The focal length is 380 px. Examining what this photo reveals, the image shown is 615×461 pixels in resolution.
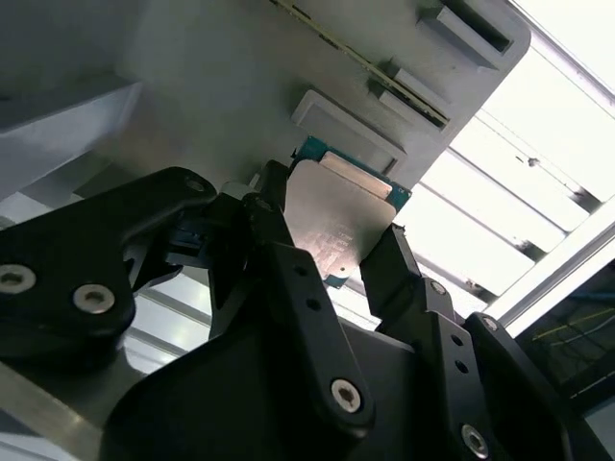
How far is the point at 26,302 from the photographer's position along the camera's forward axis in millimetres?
56

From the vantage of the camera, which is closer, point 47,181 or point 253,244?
point 253,244

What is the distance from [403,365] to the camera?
8.5 cm

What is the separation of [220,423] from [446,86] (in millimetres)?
172

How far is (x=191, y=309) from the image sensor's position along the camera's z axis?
0.256 m

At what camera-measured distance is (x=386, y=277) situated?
0.135 metres

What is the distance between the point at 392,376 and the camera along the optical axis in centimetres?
8.0

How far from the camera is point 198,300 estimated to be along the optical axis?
250 millimetres

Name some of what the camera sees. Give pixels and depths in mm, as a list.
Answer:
- cpu (336, 216): 140 mm

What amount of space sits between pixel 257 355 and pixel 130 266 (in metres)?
0.039

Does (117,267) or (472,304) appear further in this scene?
(472,304)

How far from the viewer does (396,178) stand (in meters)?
0.199

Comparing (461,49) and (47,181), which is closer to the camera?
(461,49)

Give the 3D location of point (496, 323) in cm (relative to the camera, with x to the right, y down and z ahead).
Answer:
(5.8, 2.9, 11.4)

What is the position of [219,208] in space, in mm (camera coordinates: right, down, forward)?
(-25, -6, 112)

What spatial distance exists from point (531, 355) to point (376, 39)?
1474 millimetres

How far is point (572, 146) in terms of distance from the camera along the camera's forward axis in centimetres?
19.9

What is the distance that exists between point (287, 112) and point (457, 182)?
10.0 centimetres
